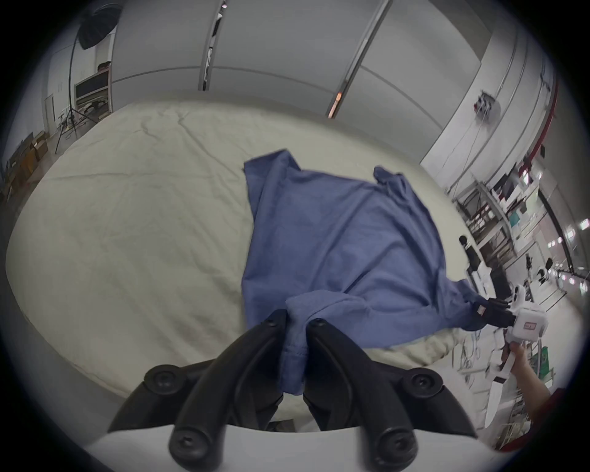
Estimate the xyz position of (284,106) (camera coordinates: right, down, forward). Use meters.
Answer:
(-0.055, -0.657, 0.718)

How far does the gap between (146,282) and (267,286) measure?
15.8cm

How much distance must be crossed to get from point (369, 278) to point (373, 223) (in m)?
0.142

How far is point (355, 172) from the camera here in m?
0.471

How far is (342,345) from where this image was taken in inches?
2.73

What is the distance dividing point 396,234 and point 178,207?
16.99 inches

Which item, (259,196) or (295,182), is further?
(295,182)

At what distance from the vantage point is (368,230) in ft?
1.103

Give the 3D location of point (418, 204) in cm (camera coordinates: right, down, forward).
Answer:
(40.0, -10.5, 46.8)

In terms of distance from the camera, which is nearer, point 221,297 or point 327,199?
point 221,297

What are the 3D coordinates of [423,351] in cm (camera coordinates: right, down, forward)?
(23.5, 21.0, 21.5)

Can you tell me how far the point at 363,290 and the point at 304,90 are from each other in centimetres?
139.8

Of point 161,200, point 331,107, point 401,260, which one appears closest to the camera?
point 161,200

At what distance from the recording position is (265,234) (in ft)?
0.805

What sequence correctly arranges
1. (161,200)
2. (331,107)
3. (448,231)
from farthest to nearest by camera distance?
(331,107) → (448,231) → (161,200)

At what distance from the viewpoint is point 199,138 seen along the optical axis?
34.0 centimetres

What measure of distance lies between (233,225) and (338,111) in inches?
55.15

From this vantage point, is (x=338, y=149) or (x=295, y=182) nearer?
(x=295, y=182)

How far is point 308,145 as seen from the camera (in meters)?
0.477

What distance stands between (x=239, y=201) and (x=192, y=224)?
86 mm

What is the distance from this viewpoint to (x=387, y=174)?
0.508 metres

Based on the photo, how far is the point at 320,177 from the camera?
390 mm

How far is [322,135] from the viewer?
0.579 m
